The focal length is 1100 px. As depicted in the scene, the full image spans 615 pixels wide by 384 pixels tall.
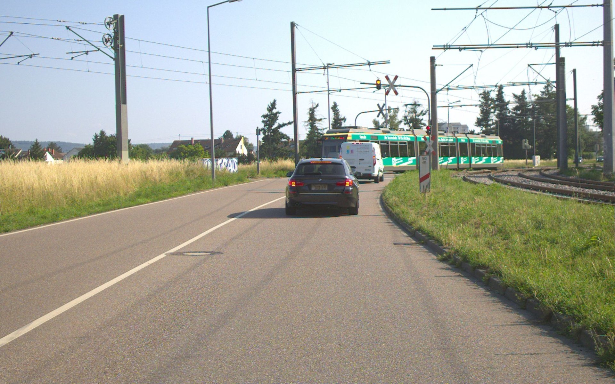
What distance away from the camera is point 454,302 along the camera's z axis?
11.4 m

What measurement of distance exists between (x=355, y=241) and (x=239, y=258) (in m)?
3.56

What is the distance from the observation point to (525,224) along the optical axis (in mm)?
16145

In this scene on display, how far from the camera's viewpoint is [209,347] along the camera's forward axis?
8.80 metres

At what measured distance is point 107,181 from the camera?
3754 centimetres

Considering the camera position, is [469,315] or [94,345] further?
[469,315]

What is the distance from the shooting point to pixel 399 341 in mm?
9091

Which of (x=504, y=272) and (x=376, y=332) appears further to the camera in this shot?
(x=504, y=272)

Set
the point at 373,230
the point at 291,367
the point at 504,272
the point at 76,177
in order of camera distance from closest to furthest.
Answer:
the point at 291,367 → the point at 504,272 → the point at 373,230 → the point at 76,177

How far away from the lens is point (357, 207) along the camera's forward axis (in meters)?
30.1

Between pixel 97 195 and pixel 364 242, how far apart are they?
17771 millimetres

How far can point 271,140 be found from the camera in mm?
71902

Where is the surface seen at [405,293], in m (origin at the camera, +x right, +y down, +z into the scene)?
(1.09, 1.14, 11.96)

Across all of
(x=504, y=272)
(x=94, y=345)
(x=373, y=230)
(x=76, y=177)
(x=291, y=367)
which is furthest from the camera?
(x=76, y=177)

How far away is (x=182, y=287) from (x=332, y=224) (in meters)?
11.2

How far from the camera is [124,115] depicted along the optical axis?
153ft

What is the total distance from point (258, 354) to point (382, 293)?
390 cm

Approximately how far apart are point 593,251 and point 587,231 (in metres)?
1.09

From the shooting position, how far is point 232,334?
30.8 ft

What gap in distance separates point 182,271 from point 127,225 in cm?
954

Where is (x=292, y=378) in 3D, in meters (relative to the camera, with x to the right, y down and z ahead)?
(-0.09, 1.30, 7.53)

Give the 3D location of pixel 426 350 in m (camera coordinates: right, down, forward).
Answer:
(0.95, 1.27, 8.62)

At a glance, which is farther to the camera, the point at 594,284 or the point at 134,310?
the point at 134,310
